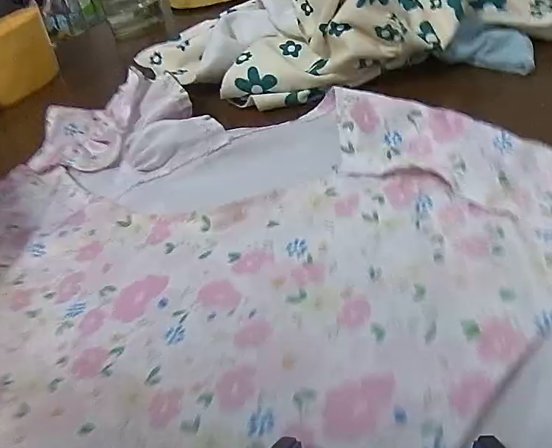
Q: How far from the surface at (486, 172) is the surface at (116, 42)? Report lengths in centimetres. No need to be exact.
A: 49
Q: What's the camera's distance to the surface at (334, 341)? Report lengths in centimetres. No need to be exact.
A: 20
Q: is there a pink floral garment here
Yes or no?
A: Yes
